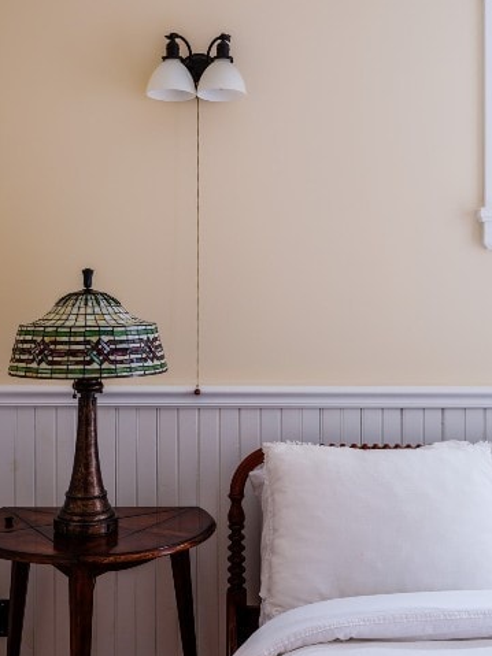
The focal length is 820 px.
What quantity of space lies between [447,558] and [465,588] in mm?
80

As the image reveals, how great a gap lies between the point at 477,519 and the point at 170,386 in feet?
3.19

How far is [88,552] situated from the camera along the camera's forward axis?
6.64ft

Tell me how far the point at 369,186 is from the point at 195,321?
682mm

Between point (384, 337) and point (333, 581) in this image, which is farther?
point (384, 337)

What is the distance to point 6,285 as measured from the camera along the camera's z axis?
253cm

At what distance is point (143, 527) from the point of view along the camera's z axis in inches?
87.5

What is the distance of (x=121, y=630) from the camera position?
257cm

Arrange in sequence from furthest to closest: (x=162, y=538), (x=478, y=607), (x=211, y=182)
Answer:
(x=211, y=182) → (x=162, y=538) → (x=478, y=607)

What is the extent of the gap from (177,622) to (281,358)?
0.89 m

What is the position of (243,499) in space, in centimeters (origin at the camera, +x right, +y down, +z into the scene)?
(-1, 52, 249)

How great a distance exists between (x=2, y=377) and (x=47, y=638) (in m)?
0.82

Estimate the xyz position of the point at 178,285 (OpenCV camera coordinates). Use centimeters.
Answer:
(-21, -13, 253)

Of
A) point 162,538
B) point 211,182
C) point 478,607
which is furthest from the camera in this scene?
point 211,182

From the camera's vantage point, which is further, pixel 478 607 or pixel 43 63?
pixel 43 63

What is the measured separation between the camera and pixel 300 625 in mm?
1810

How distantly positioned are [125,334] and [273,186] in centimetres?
77

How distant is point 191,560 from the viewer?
2.57m

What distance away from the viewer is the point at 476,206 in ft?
8.30

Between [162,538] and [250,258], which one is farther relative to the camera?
[250,258]

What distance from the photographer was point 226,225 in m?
2.52

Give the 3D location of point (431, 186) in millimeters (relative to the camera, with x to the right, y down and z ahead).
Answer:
(574, -439, 2527)

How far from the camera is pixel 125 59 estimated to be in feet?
8.19
